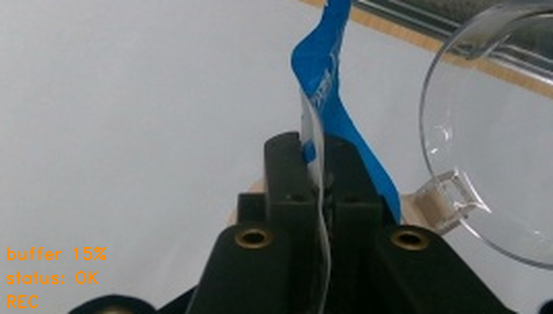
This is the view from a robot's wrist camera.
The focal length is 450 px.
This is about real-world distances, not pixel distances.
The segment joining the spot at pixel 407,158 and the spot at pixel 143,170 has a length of 6.6 inches.
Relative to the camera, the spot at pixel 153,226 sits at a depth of 10.2 inches.
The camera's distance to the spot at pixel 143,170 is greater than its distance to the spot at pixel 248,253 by 7.8 inches.
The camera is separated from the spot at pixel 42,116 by 11.1 inches.
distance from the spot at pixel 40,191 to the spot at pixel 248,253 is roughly 9.0 inches
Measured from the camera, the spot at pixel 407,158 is 11.5 inches away.
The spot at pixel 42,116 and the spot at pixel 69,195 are 2.3 inches apart.
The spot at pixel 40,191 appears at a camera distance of 10.3 inches.
